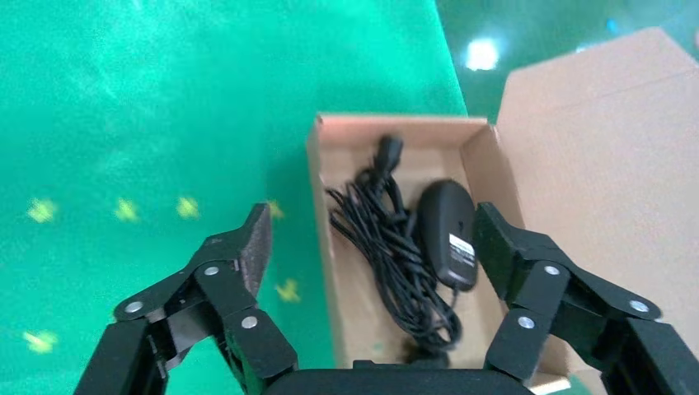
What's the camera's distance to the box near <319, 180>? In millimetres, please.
305

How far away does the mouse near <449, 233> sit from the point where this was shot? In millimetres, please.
329

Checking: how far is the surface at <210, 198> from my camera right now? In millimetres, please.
302

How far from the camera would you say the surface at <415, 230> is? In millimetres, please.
335

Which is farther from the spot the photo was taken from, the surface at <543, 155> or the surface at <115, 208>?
surface at <543, 155>

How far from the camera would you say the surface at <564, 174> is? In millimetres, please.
319

